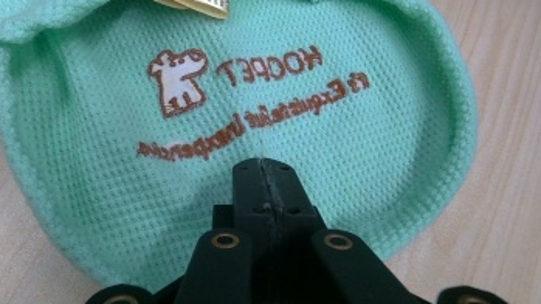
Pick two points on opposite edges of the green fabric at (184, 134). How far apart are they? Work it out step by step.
Real size ≈ 16.0 cm
Edges: (0, 134), (475, 134)
Size in pixels = 475 - 0 = 475 px
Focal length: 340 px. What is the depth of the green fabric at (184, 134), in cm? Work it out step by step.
Depth = focal length · real size / size in pixels = 340 · 16.0 / 475 = 11.5 cm
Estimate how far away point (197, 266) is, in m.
0.063
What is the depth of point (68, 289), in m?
0.101
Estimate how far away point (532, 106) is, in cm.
14.3
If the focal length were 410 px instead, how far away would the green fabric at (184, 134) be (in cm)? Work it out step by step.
Depth = focal length · real size / size in pixels = 410 · 16.0 / 475 = 13.8 cm
